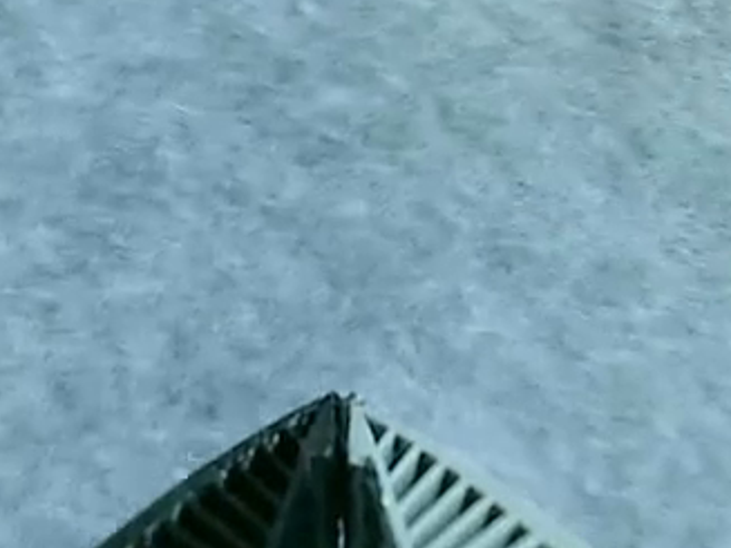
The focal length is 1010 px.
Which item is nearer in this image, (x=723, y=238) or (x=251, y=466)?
(x=251, y=466)

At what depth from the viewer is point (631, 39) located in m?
0.212

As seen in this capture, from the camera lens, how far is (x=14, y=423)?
0.562 ft

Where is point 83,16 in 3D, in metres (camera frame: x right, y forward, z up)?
(-0.055, 0.202, 0.051)

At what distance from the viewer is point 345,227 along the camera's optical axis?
0.190m

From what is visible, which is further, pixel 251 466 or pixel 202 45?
pixel 202 45

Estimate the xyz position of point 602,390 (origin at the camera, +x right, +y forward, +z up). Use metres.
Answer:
(0.043, 0.182, -0.021)

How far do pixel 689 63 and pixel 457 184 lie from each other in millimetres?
59

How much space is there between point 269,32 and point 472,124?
0.148ft

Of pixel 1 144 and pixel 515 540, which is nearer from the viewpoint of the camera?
pixel 515 540

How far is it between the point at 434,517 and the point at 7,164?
120 millimetres

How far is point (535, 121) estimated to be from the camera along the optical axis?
20.2 cm

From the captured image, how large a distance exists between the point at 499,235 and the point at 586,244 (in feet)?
0.056

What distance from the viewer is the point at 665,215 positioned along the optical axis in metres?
0.196

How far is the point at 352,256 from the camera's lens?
0.188m

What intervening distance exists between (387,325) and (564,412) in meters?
0.035

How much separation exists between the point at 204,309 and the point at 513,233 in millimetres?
60

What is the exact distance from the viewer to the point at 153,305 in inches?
7.13

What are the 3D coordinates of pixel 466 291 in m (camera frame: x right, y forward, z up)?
(0.019, 0.187, -0.003)

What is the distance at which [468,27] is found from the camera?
209 millimetres

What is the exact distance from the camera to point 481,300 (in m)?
0.187
